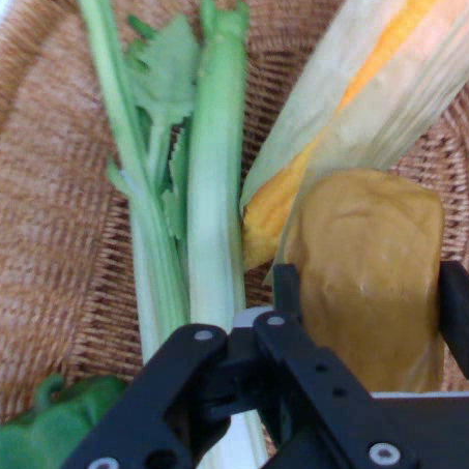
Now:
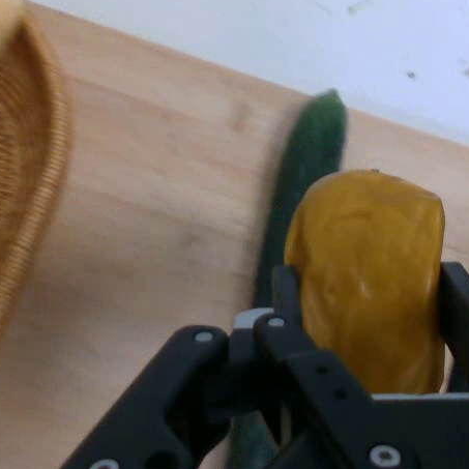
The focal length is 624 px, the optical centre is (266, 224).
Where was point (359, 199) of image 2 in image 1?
moved
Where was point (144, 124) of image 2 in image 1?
out of view
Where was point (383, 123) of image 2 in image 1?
out of view
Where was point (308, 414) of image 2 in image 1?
on the gripper
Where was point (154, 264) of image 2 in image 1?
out of view
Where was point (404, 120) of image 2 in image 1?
out of view
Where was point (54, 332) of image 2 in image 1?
out of view
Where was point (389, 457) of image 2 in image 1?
on the gripper
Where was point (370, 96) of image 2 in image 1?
out of view
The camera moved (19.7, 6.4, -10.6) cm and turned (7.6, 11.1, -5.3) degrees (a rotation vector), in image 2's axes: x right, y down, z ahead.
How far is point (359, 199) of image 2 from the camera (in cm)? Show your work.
Match in image 1: it moved, so can't triangulate
Depth ≈ 19.5 cm
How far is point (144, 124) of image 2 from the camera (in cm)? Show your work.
Match in image 1: out of view, so can't triangulate
Depth ≈ 44.0 cm
